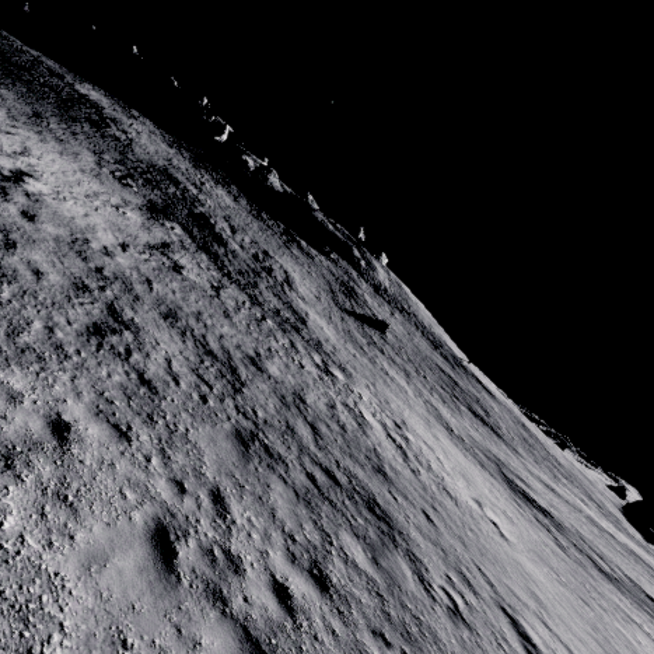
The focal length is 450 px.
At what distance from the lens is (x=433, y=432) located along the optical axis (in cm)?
2592

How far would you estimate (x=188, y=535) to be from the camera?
6.28 metres

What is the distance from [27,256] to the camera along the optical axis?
11.1 m

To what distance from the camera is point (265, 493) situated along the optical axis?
8649mm

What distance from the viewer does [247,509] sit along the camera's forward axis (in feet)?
25.6

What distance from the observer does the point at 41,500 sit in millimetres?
5179

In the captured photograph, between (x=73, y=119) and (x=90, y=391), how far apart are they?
30346mm

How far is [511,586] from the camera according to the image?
13.2 meters

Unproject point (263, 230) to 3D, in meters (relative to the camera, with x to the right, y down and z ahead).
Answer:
(-6.23, -9.42, 44.06)

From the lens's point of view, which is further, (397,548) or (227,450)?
(397,548)

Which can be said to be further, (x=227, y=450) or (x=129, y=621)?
(x=227, y=450)

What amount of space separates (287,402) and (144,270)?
743 cm

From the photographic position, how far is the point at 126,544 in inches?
214

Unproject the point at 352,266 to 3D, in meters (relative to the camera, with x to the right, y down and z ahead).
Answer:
(3.39, -8.17, 61.93)

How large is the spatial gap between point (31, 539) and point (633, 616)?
2494 cm

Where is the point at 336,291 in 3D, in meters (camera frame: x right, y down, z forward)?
(0.92, -3.38, 44.23)

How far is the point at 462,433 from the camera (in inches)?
1262

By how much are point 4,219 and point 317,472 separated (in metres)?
11.0

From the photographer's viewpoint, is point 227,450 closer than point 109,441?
No

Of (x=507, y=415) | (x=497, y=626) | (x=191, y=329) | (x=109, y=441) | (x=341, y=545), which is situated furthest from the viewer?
(x=507, y=415)

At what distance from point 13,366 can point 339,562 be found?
6605mm

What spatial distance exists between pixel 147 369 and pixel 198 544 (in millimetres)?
4862

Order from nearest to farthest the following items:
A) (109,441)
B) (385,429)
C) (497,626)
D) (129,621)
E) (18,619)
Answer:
(18,619), (129,621), (109,441), (497,626), (385,429)
